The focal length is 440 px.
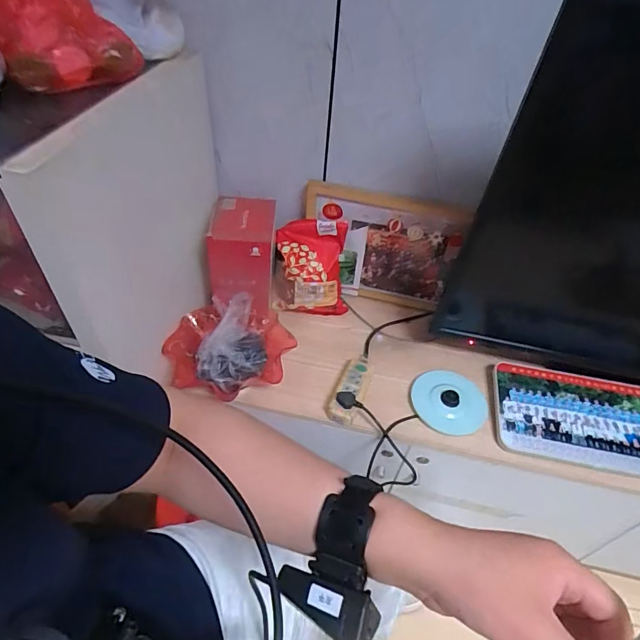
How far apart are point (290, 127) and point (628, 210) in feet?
3.74

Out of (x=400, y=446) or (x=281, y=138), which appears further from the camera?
(x=281, y=138)

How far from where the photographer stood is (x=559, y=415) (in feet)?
2.89

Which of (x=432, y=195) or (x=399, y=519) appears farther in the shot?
(x=432, y=195)

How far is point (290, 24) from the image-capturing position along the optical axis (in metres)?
0.62

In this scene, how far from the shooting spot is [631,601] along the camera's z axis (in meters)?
1.09

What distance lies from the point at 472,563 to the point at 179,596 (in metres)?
0.30

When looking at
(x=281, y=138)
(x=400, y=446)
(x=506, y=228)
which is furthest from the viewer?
(x=506, y=228)

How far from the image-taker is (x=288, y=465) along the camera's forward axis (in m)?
0.32

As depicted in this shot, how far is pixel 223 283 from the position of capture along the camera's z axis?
94.3 cm

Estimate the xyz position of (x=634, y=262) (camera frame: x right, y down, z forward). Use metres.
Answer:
(1.089, -0.200, 1.508)

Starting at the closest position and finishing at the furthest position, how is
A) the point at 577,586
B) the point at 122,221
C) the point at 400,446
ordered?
the point at 577,586 < the point at 122,221 < the point at 400,446

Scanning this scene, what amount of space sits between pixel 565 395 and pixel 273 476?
799mm

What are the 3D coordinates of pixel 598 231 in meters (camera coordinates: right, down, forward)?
(0.920, -0.292, 1.440)

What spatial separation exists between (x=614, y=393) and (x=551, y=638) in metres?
0.82

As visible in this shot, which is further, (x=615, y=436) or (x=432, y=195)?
(x=432, y=195)

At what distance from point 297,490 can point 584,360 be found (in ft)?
2.86

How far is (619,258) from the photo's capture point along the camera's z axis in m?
1.50

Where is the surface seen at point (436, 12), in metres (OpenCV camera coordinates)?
(0.183, -0.483, 0.685)

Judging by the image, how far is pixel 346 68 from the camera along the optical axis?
2.324ft

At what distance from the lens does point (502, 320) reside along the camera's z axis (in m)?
1.00

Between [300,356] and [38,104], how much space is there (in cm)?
63.8

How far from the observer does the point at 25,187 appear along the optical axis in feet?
1.63
